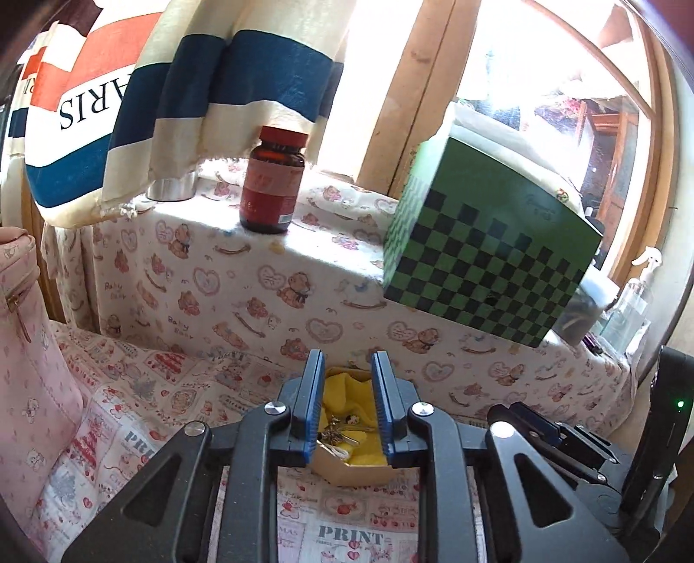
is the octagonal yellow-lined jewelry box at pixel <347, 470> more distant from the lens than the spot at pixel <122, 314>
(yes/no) No.
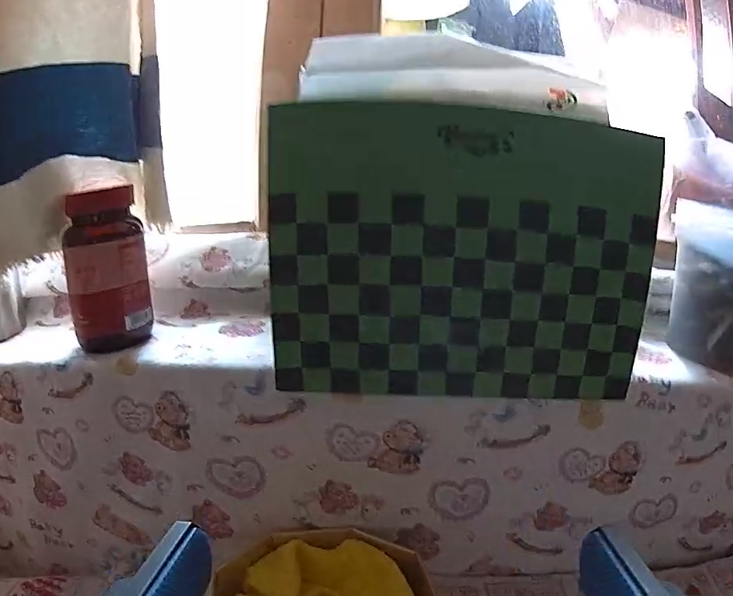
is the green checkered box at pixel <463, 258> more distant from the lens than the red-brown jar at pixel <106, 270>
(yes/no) No.
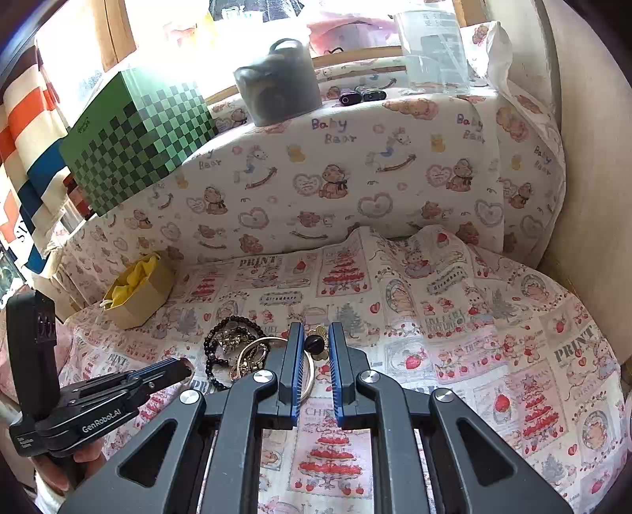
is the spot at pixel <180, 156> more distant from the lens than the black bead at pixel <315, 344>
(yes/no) Yes.
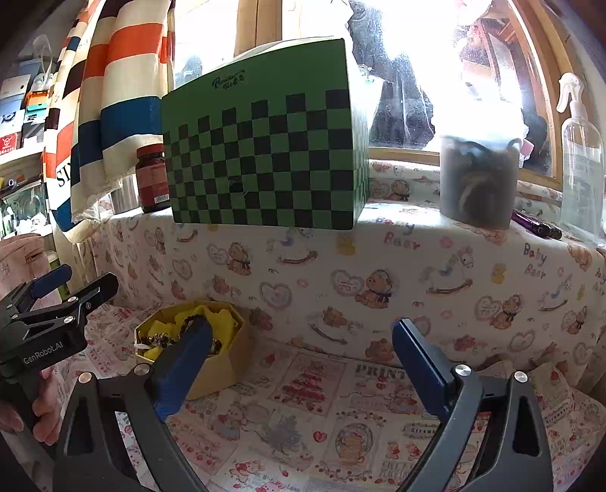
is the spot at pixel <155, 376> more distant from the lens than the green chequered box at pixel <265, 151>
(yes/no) No.
